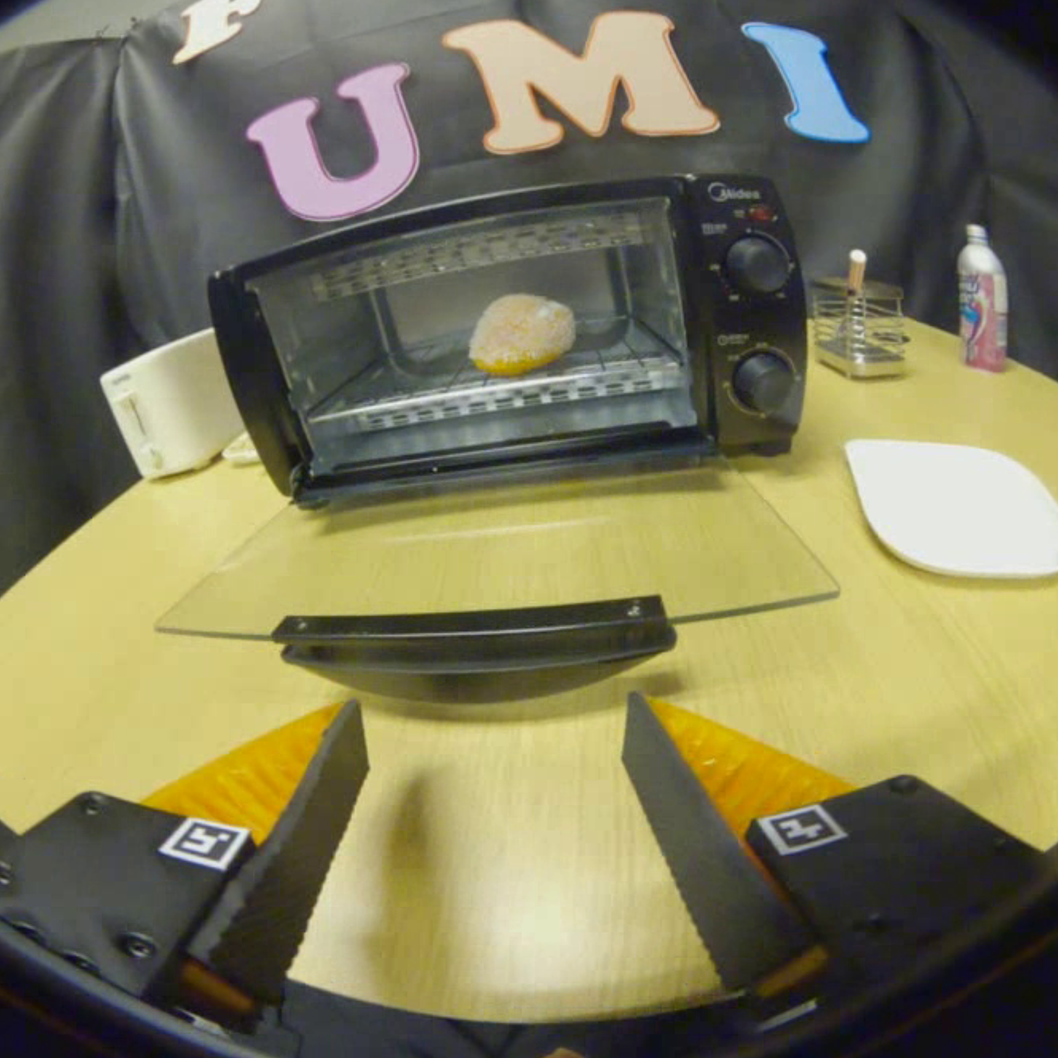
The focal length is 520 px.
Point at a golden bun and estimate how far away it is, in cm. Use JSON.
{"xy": [521, 334], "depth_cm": 32.3}
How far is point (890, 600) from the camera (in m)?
0.180
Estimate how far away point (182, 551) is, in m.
0.358
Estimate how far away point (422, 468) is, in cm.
31.8
